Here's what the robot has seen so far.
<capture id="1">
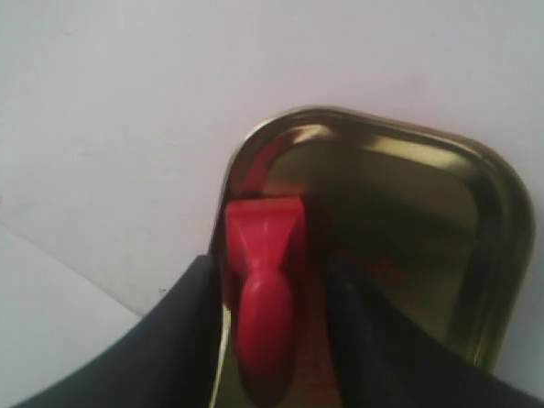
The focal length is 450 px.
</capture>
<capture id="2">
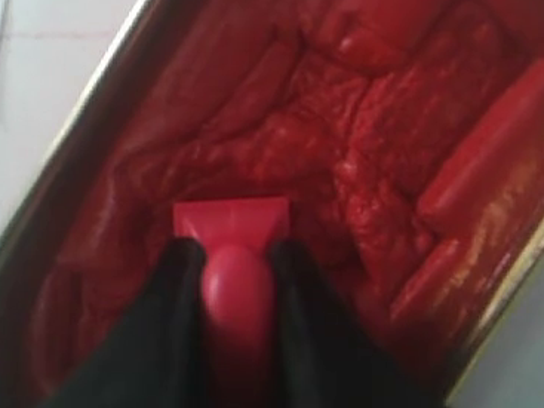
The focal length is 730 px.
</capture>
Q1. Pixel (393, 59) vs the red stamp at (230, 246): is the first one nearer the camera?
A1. no

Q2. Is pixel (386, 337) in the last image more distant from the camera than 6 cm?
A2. yes

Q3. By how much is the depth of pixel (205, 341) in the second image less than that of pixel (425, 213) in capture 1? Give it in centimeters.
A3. 3.0 cm

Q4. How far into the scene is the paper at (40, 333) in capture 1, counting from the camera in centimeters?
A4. 15.1 cm

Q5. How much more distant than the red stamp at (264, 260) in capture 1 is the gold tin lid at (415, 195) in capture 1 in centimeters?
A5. 2.7 cm

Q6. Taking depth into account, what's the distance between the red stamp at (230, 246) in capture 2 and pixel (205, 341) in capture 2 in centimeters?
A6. 1.3 cm

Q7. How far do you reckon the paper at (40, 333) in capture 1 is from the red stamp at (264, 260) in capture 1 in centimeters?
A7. 9.4 cm

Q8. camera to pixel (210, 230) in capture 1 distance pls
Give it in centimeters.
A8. 14.0 cm

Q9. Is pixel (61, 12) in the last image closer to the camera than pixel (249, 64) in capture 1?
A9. no

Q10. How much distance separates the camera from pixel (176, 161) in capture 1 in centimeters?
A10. 13.7 cm

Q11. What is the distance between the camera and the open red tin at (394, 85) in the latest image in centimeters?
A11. 13.5 cm

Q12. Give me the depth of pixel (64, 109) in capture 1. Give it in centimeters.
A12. 13.9 cm

